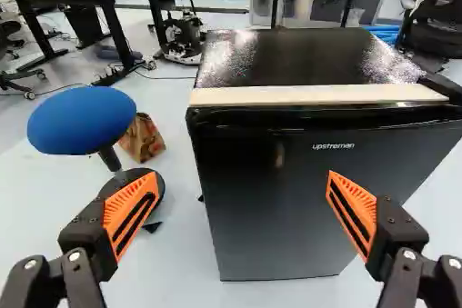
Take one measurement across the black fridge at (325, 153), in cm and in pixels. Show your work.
Real size ≈ 44.5 cm
Edges: (194, 156), (449, 151)
Size in the image = √((449 − 194)² + (156 − 151)²) = 255 px
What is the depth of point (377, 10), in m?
2.695
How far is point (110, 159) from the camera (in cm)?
80.8
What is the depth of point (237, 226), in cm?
52.5
